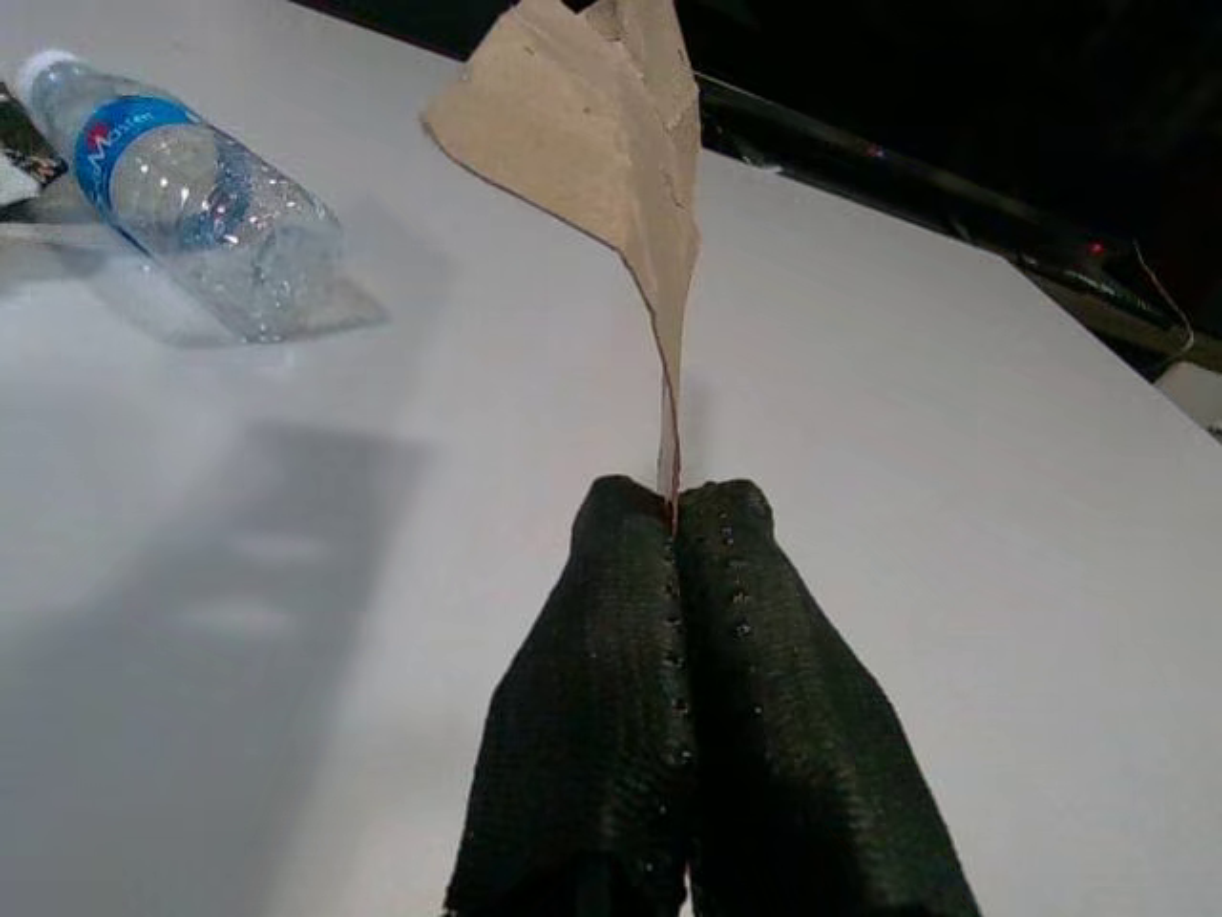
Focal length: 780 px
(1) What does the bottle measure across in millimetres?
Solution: 48
